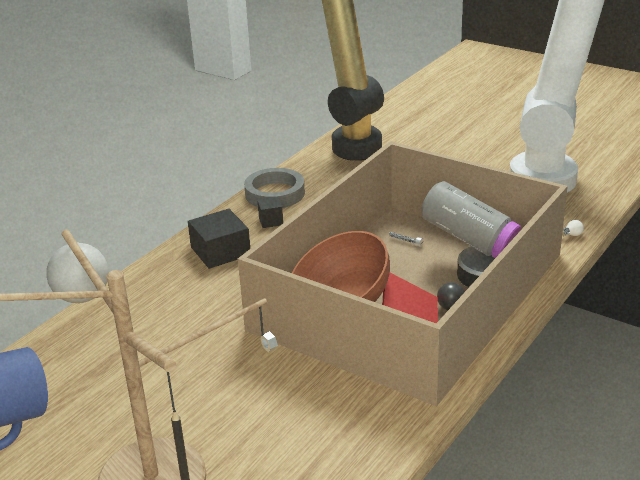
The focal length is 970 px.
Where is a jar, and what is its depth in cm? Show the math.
Pixel: (468, 219)
Endpoints: (459, 238), (480, 201)
Size in the image = √((480 − 459)² + (238 − 201)²) = 43 px
Real size ≈ 6.0 cm
Depth = focal length × real size / size in the image = 970 × 6.0 / 43 = 135.3 cm
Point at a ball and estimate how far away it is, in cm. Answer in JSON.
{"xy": [73, 271], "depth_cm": 103.2}
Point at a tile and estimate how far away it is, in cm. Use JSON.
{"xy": [410, 299], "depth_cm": 131.2}
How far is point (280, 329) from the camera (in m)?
1.301
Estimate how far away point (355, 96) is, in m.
1.703
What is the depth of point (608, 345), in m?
2.303
